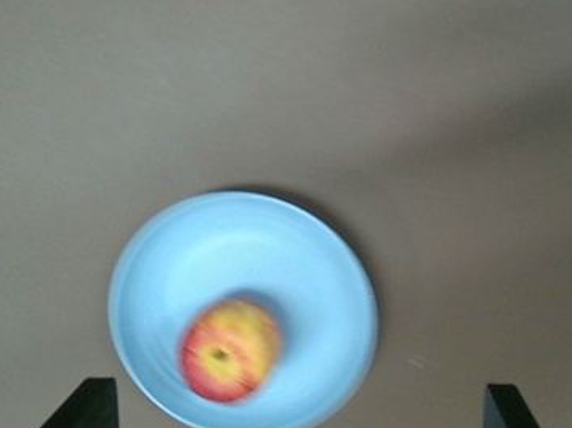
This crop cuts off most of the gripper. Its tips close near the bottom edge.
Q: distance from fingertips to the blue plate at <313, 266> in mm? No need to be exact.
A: 313 millimetres
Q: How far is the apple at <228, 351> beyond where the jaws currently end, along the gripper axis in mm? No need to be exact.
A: 265 millimetres
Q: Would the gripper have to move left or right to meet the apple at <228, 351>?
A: left
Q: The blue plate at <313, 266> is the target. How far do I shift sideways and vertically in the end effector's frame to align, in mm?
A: left by 12 millimetres, down by 28 millimetres
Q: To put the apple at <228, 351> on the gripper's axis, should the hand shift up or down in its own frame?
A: down
